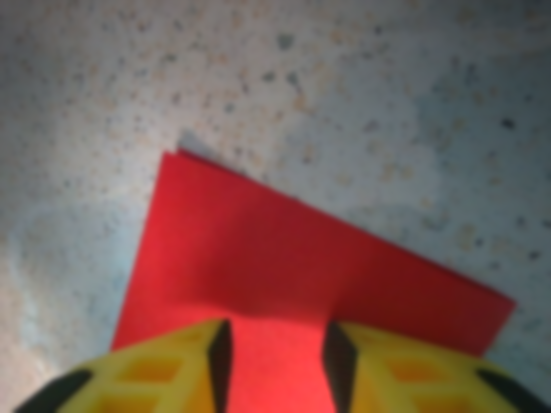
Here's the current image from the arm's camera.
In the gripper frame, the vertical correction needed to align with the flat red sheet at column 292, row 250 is 2.2 cm up.
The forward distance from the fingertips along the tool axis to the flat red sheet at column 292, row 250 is 0.9 cm.
